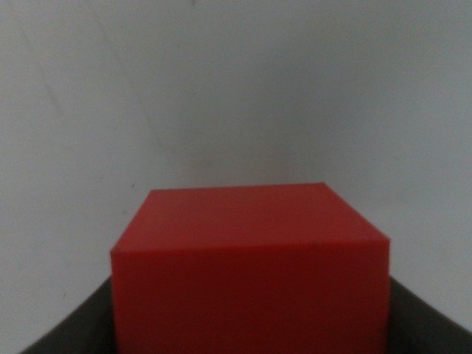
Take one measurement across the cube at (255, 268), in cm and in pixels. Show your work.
Real span ≈ 5.6 cm
Edges: (111, 268), (388, 268)
Span in the image = 388 − 111 = 277 px
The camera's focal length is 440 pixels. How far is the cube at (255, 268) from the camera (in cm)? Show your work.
Distance = focal length × real span ÷ span in the image = 440 × 5.6 ÷ 277 = 8.9 cm
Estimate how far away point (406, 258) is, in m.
0.180
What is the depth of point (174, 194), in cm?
14.5
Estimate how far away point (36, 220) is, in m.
0.163
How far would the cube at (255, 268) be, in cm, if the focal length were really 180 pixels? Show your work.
Distance = focal length × real span ÷ span in the image = 180 × 5.6 ÷ 277 = 3.6 cm
